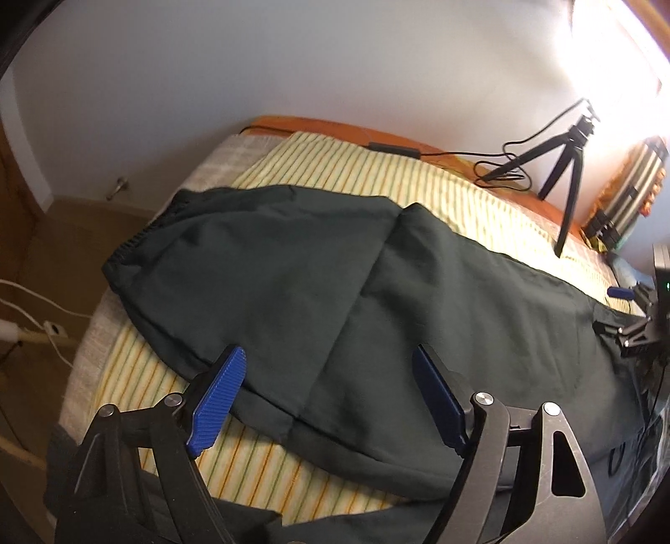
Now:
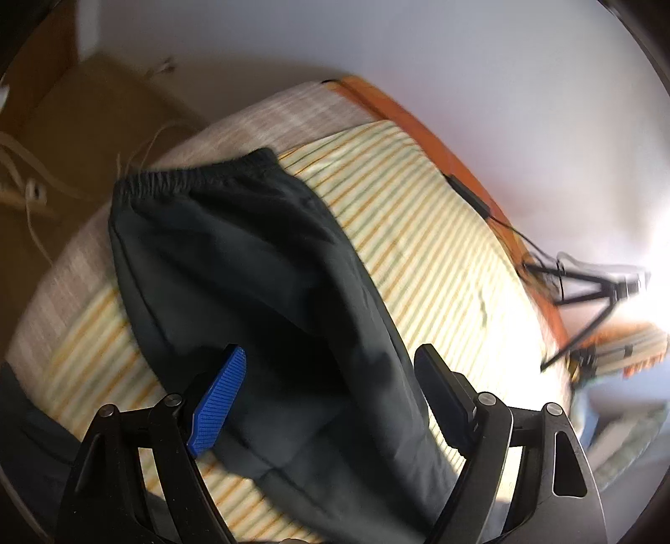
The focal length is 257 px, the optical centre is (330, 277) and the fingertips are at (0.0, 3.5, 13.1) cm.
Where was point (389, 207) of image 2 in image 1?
[319, 187]
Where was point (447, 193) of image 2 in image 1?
[370, 156]
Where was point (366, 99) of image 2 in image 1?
[276, 127]
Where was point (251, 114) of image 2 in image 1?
[192, 178]
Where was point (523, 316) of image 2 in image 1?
[503, 215]
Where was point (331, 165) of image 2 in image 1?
[261, 182]
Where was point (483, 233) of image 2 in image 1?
[419, 168]
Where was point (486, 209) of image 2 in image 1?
[416, 151]
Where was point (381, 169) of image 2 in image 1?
[303, 166]
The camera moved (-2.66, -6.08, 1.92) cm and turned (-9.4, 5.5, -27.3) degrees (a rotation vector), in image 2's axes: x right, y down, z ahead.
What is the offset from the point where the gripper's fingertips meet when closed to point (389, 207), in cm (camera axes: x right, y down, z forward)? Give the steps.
Match in image 1: (319, 187)
Lens distortion: small
Without the rotation = (319, 187) rotated by (9.4, -5.5, 27.3) degrees = (350, 137)
Parallax in y = 137 - 207 = -70 px
Pixels from centre = 137 - 277 = -140 px
Depth = (focal length · move down - pixels from centre · move ahead) / parallax = (257 · (-6.08) - (-140) · 1.92) / (-70) = (-1562.56 - (-268.8)) / (-70) = -1293.76 / (-70) = 18.5 cm
Right of the camera ≈ 4.4 cm
Down from the camera ≈ -5.2 cm
From the fingertips = (right, down, depth) - fingertips = (4.4, -5.2, 18.5) - (0.0, 3.5, 13.1) = (4.4, -8.7, 5.4) cm
Between the fingers? no
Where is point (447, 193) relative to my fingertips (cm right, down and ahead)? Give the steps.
Match in image 1: (370, 156)
Lens distortion: noticeable, but triangulation still works here
Without the rotation = (370, 156) rotated by (9.4, -5.5, 27.3) degrees = (413, 134)
Parallax in y = 134 - 193 = -59 px
Pixels from centre = 134 - 277 = -143 px
Depth = (focal length · move down - pixels from centre · move ahead) / parallax = (257 · (-6.08) - (-143) · 1.92) / (-59) = (-1562.56 - (-274.56)) / (-59) = -1288 / (-59) = 21.8 cm
Right of the camera ≈ 11.2 cm
Down from the camera ≈ -7.9 cm
From the fingertips = (right, down, depth) - fingertips = (11.2, -7.9, 21.8) - (0.0, 3.5, 13.1) = (11.2, -11.4, 8.7) cm
Between the fingers? no
